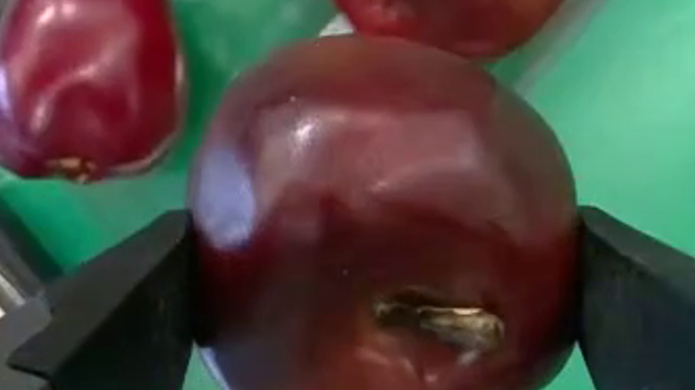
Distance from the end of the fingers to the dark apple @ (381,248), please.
24 mm
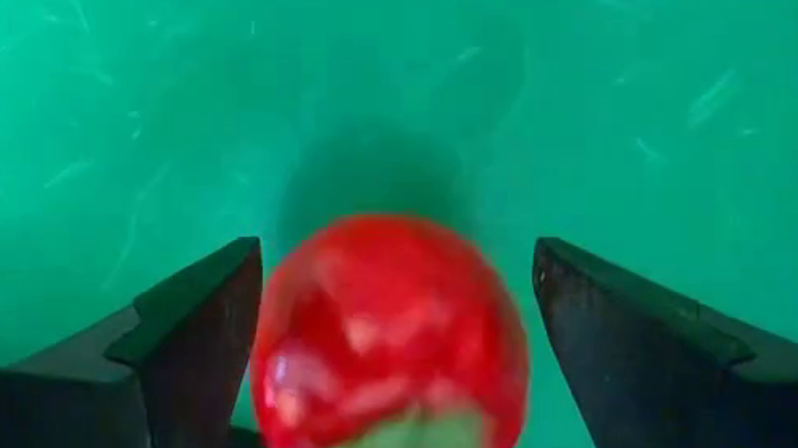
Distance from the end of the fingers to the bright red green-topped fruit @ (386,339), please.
17 mm
